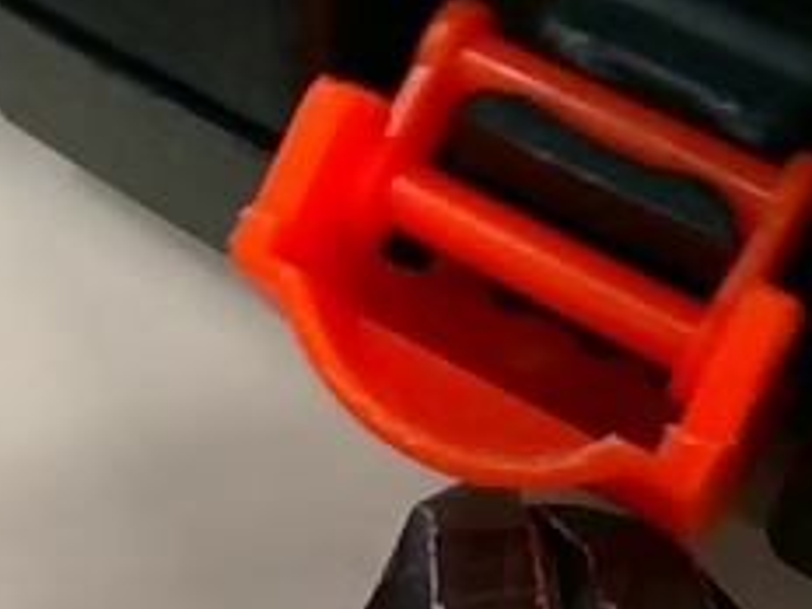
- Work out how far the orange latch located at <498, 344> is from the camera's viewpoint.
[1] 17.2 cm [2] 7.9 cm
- [2] 7.9 cm
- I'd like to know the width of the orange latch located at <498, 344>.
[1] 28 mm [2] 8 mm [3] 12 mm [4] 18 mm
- [1] 28 mm
